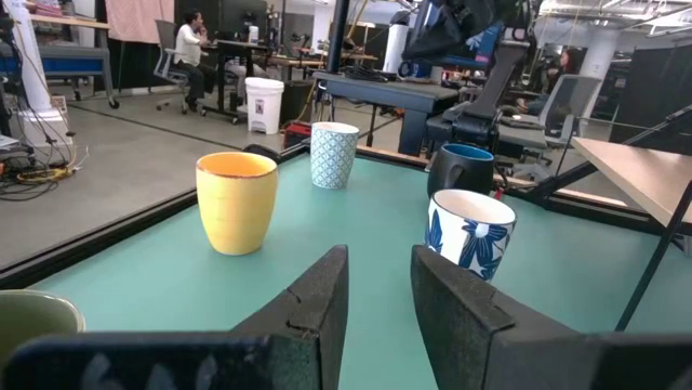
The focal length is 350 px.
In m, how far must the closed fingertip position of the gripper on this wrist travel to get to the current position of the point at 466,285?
0.037

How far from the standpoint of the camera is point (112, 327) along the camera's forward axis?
293mm

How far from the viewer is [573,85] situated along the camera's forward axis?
3.202 meters

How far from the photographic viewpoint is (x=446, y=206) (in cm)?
36.3

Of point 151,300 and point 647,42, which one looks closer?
point 151,300

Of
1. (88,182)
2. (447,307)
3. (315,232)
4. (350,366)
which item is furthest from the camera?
(88,182)

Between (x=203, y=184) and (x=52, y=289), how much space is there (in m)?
0.165

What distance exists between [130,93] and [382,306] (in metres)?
5.029

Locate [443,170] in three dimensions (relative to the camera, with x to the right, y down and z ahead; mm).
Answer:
(144, -42, 533)

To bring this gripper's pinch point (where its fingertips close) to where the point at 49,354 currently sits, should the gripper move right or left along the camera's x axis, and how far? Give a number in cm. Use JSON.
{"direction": "left", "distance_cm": 4.1}

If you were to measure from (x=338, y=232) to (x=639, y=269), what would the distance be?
1.461 feet

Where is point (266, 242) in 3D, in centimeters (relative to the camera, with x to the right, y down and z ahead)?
(-10.4, 5.5, 44.3)

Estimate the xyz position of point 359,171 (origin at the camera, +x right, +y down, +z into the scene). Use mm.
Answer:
(22, -56, 733)

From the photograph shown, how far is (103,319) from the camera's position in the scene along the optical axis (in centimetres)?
30.0

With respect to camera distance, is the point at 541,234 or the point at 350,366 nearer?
the point at 350,366

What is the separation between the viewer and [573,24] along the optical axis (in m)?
3.898

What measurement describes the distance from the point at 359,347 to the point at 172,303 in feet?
0.586

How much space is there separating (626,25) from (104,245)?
509.4cm

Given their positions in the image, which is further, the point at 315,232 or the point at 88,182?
the point at 88,182

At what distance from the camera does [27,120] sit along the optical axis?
2.384 meters

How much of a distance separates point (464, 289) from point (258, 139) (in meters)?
3.706

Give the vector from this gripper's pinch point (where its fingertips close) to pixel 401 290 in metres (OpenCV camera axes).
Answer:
(0.048, 0.083, 0.279)

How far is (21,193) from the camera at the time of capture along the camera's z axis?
6.639 feet

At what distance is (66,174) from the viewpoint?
2301mm

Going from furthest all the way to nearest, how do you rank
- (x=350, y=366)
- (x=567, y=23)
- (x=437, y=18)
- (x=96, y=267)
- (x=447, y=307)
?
1. (x=567, y=23)
2. (x=437, y=18)
3. (x=96, y=267)
4. (x=350, y=366)
5. (x=447, y=307)

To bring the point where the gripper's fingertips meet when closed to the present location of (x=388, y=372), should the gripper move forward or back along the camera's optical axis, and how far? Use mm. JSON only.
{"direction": "forward", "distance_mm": 178}

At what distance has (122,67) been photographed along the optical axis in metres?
3.972
